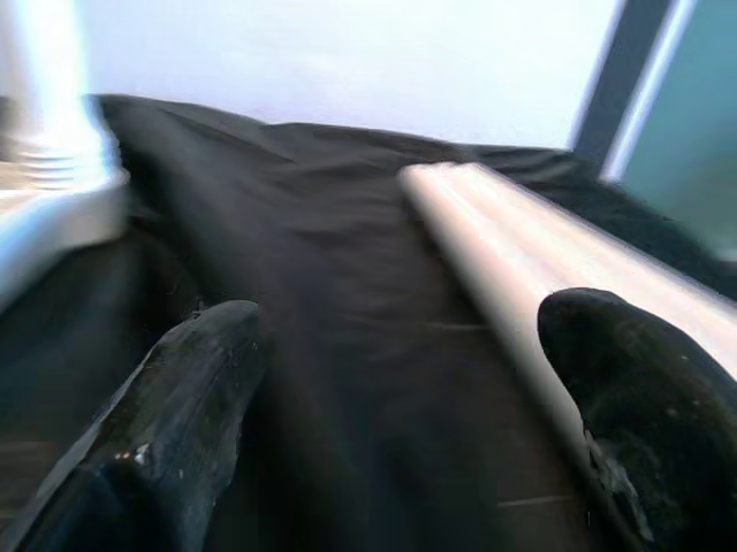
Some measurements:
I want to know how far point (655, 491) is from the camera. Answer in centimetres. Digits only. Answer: 6.4
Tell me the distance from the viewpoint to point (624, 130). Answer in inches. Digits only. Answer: 26.9
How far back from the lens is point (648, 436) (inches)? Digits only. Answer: 2.6
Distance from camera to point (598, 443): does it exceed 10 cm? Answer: No.
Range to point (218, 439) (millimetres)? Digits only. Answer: 72
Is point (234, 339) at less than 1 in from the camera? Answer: No.
